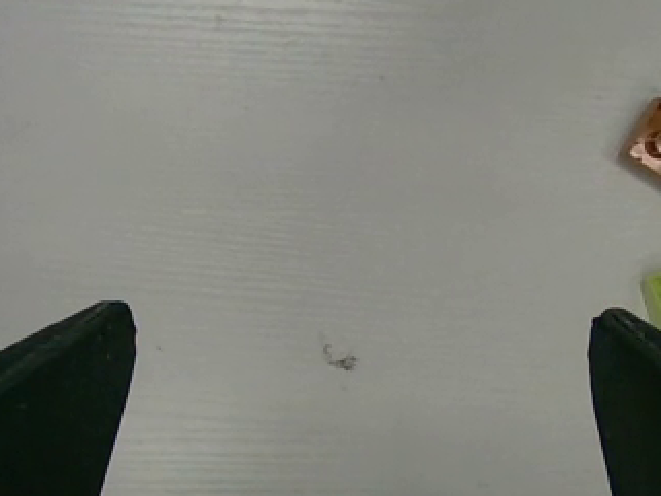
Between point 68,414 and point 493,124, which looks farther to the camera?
point 493,124

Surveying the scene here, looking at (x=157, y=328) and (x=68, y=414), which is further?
(x=157, y=328)

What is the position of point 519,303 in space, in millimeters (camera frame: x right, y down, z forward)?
(87, 25, 366)

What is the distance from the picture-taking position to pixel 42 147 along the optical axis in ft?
1.166

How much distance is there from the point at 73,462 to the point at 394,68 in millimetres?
266

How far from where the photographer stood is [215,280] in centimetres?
36.1

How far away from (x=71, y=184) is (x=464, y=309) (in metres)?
0.182

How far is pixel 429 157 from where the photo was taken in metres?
0.360

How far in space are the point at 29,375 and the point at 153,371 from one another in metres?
0.259

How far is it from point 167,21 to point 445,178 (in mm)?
140

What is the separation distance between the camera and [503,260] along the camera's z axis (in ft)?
1.195

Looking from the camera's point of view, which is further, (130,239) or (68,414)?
(130,239)

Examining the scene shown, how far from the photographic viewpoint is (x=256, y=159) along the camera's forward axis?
35.8 cm

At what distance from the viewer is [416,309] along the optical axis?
36.5 cm

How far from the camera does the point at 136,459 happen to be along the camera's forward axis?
1.202ft

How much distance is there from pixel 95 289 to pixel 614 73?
0.829 ft

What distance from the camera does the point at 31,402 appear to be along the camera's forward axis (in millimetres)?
111

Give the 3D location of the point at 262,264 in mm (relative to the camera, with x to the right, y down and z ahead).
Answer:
(-29, 7, 361)

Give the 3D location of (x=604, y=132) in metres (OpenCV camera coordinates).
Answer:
(0.126, -0.053, 0.361)

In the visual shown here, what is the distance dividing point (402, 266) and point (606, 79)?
0.127 m

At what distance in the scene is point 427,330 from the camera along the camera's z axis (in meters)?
0.366
